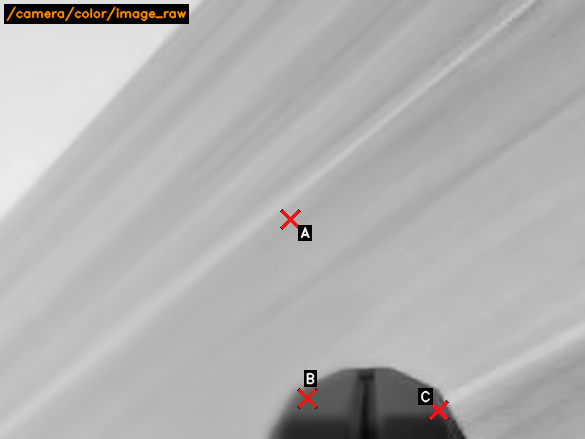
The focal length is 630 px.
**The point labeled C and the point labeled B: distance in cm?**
Straight line: 1.7 cm.

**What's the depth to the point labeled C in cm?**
It's roughly 7.8 cm from the lens.

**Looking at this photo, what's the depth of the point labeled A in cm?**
It's 22.5 cm away.

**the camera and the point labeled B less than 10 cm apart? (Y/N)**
Y.

